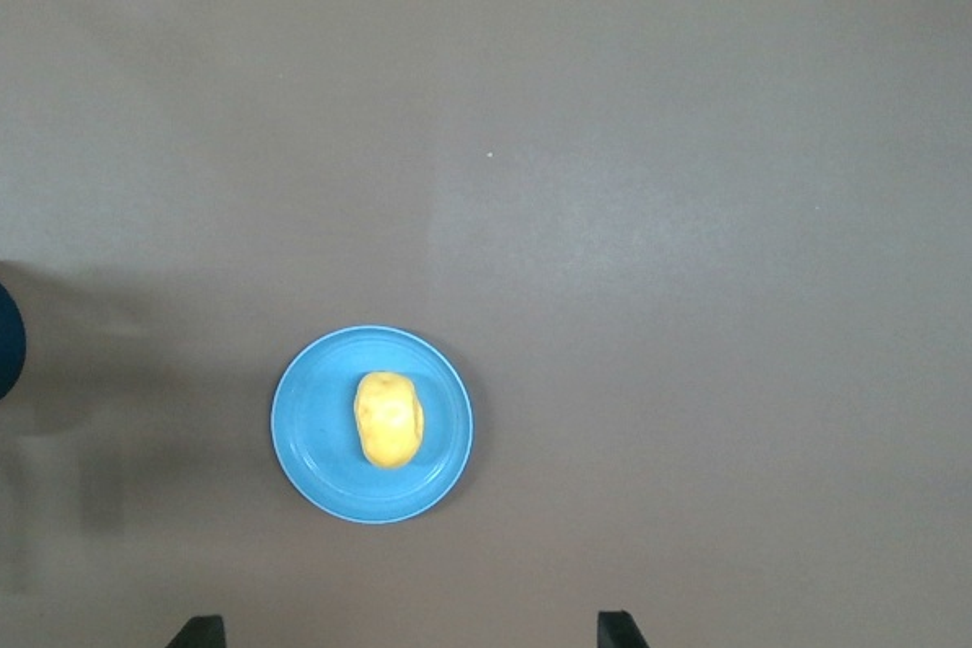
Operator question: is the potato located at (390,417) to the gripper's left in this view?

yep

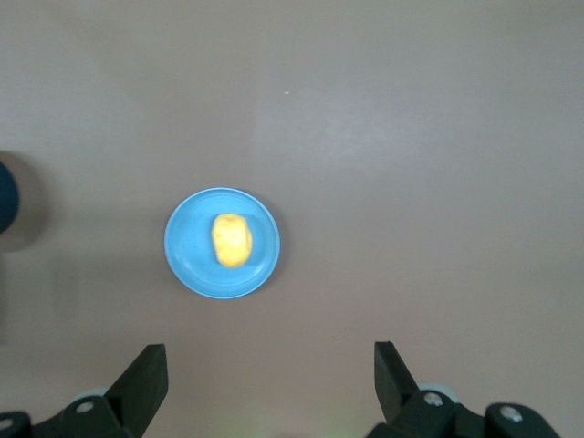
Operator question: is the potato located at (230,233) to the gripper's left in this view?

yep

